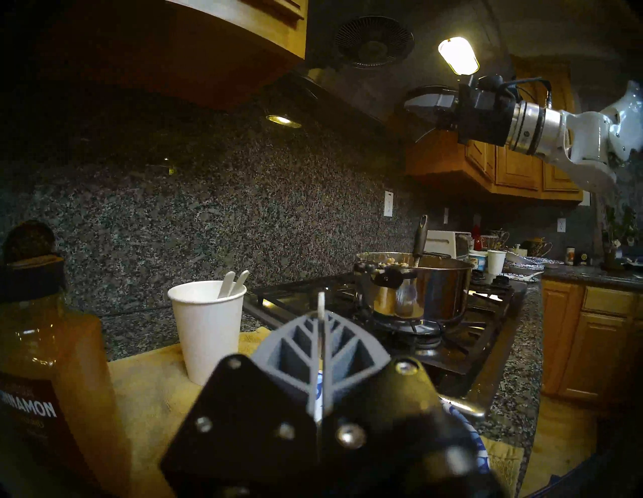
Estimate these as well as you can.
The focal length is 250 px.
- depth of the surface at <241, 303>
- 278 millimetres
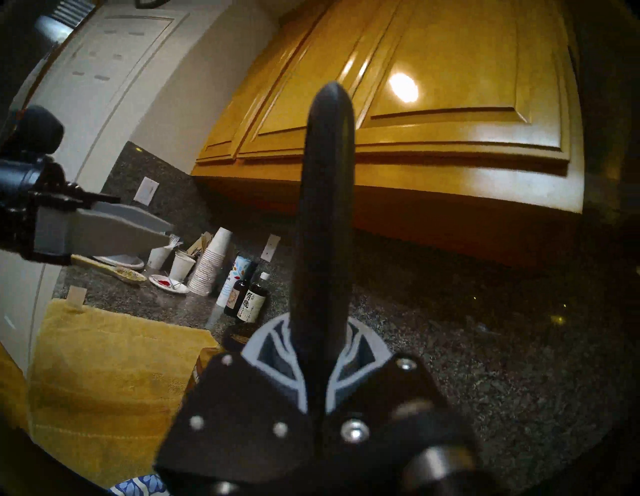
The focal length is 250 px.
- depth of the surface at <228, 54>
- 1108 millimetres
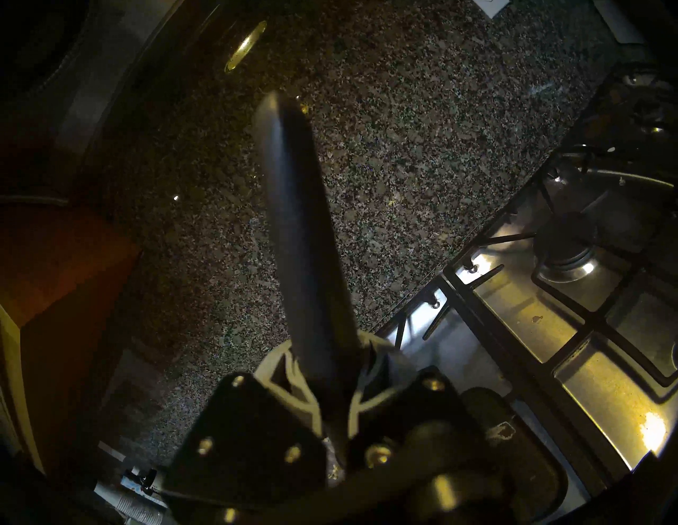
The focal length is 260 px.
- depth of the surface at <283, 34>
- 342 millimetres
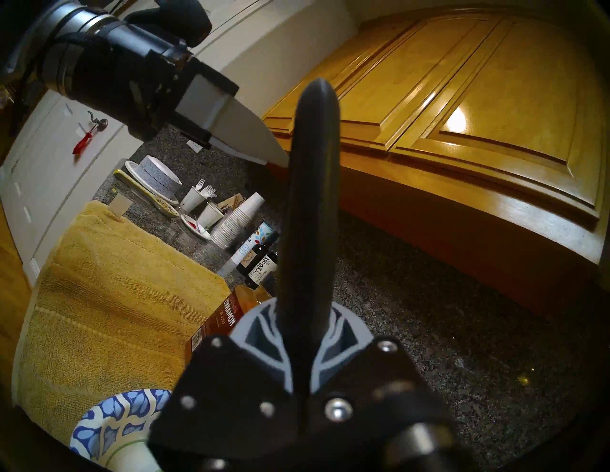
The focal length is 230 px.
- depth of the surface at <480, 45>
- 532 millimetres
